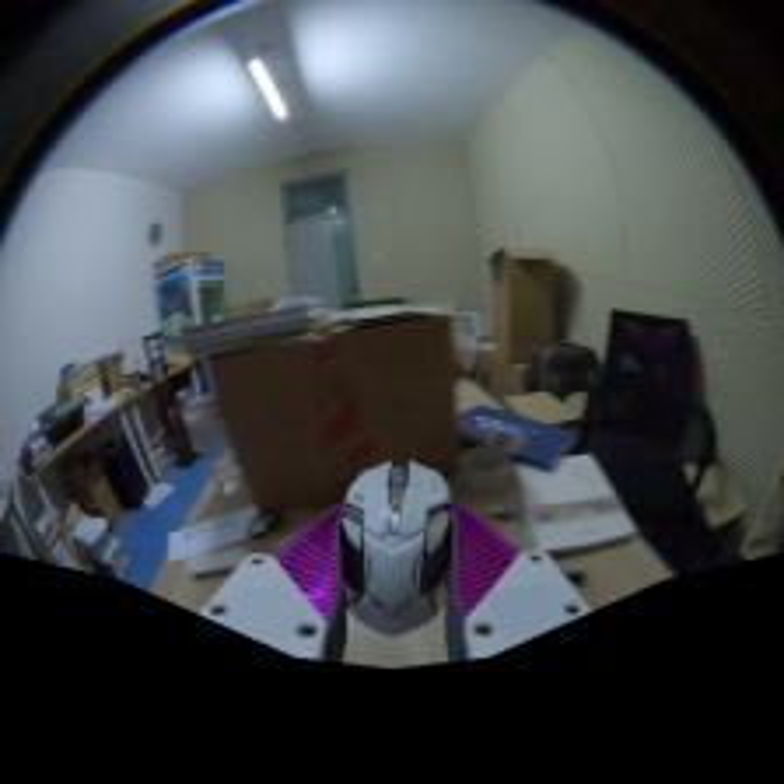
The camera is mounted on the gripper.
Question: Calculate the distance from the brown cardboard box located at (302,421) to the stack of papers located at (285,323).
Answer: 6.5 inches

